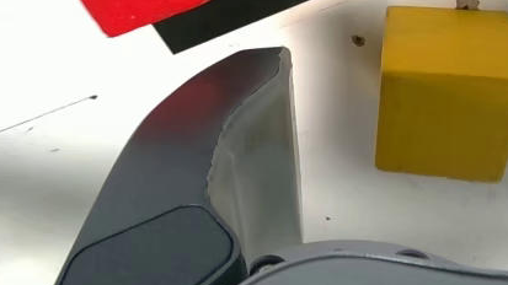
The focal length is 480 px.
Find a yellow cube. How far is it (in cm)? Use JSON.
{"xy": [456, 76], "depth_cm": 12.8}
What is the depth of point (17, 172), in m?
0.27
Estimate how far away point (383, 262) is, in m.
0.06
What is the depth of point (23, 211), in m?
0.30
